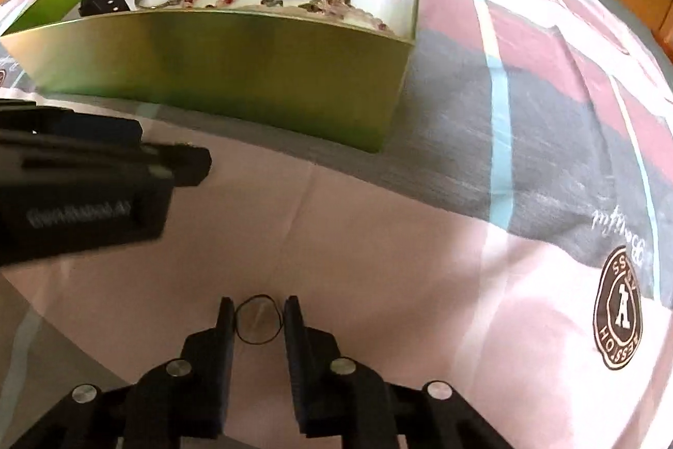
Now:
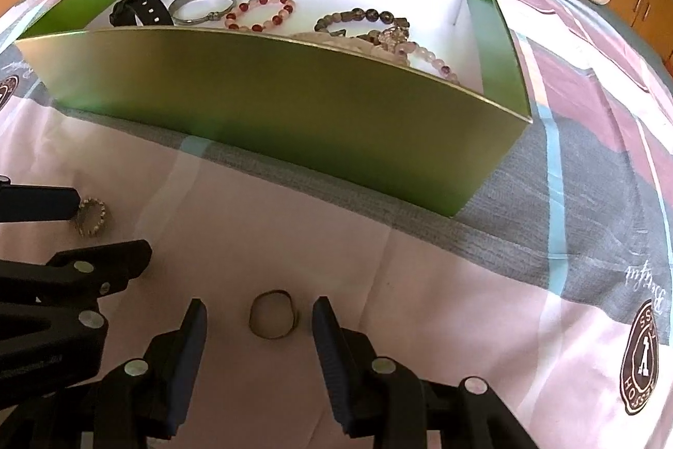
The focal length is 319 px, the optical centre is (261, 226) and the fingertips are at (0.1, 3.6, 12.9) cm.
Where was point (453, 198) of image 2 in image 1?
[374, 133]
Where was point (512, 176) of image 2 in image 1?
[448, 117]
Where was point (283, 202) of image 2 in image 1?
[220, 149]
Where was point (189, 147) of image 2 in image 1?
[144, 111]
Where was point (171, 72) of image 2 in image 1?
[131, 51]
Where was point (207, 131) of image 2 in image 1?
[161, 97]
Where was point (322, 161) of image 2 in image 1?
[254, 112]
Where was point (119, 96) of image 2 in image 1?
[90, 77]
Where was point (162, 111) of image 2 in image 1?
[126, 86]
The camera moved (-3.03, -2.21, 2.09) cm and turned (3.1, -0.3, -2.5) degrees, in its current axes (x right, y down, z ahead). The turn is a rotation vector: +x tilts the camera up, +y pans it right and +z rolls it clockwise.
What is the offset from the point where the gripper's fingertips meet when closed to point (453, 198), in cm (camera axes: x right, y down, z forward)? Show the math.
Same point in image 1: (374, 133)
Lens distortion: too large to triangulate
Depth by eye ≈ 12.4 cm
Right of the camera ≈ 8.6 cm
Down from the camera ≈ -1.2 cm
Offset = (right, down, depth) - fingertips = (8.6, -1.2, 12.4) - (0.1, 3.6, 12.9) = (8.5, -4.8, -0.5) cm
If I closed now, would that point be between the fingertips? no
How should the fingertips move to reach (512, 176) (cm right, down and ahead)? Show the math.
Same point in image 1: (448, 117)
Lens distortion: too large to triangulate
Depth by eye ≈ 14.2 cm
Right of the camera ≈ 14.6 cm
Down from the camera ≈ -2.9 cm
Offset = (right, down, depth) - fingertips = (14.6, -2.9, 14.2) - (0.1, 3.6, 12.9) = (14.5, -6.5, 1.3) cm
If I closed now, would that point be between the fingertips? no
